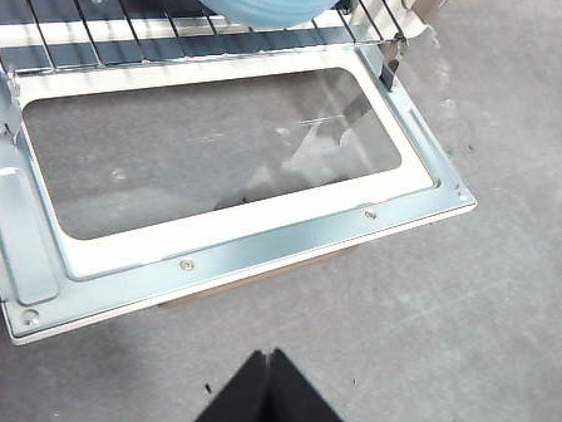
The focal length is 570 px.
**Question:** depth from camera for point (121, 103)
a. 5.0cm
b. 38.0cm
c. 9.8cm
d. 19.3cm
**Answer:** b

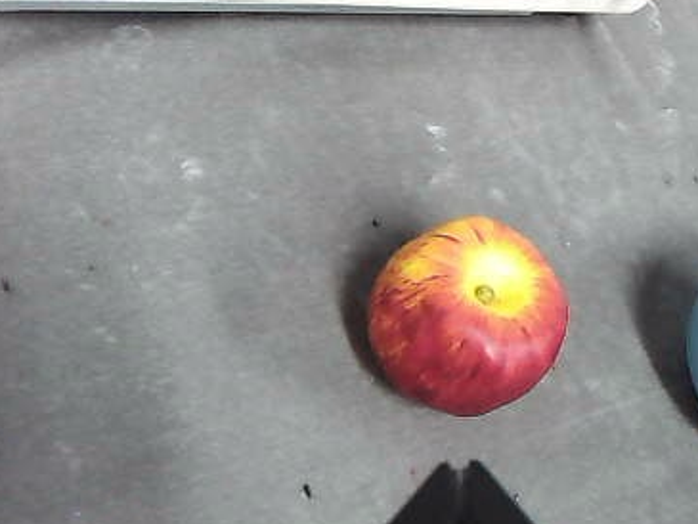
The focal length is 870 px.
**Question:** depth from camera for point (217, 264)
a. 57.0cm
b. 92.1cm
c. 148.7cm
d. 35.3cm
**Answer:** d

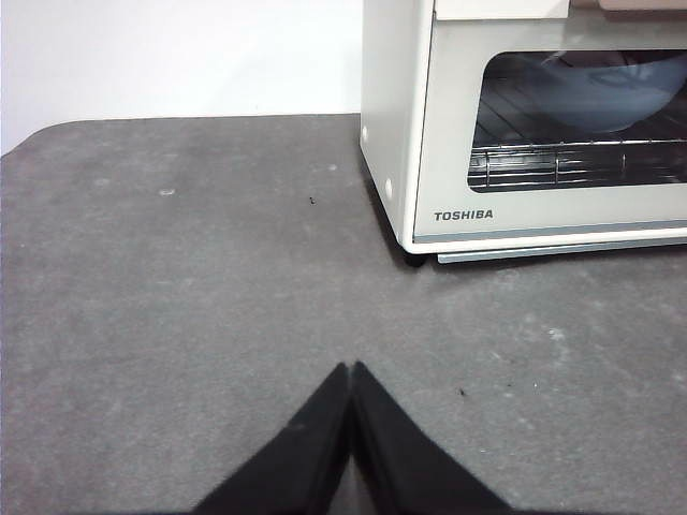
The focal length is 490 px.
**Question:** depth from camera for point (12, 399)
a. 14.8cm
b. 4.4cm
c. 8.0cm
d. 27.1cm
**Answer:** d

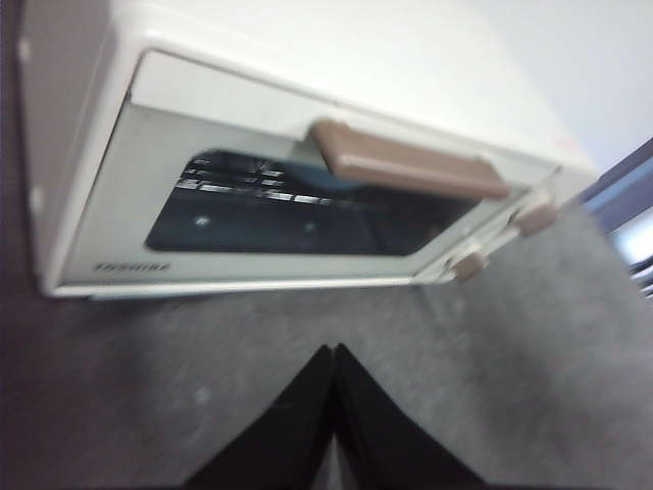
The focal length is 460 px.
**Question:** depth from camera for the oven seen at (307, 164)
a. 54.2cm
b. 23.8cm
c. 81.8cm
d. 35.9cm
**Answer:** b

